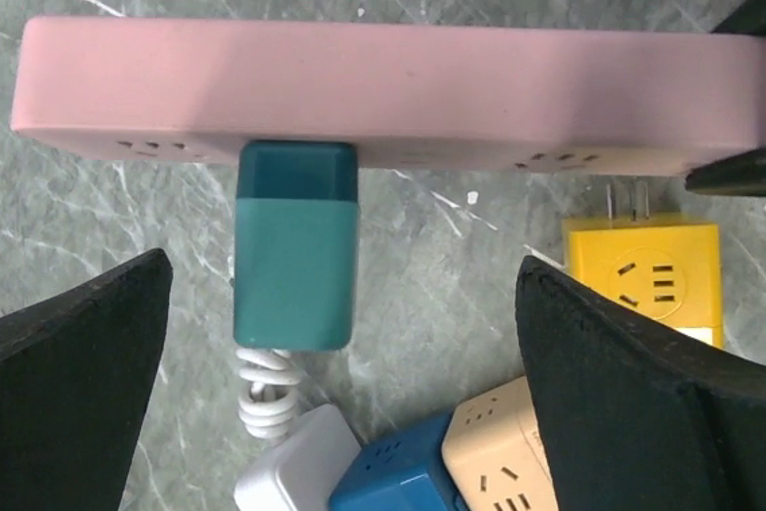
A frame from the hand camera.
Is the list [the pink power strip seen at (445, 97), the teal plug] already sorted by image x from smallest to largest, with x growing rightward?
No
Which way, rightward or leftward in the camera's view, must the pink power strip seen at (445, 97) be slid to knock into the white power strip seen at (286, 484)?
Leftward
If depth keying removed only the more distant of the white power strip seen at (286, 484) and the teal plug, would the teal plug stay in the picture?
Yes
